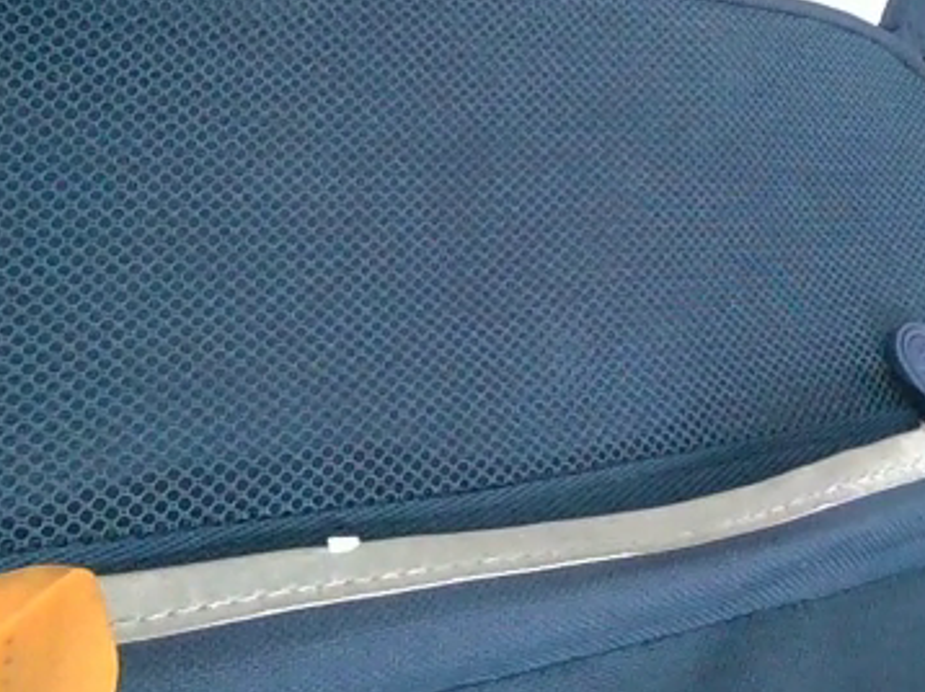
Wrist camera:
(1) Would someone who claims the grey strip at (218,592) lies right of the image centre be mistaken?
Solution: yes
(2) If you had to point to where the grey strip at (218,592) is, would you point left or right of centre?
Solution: left
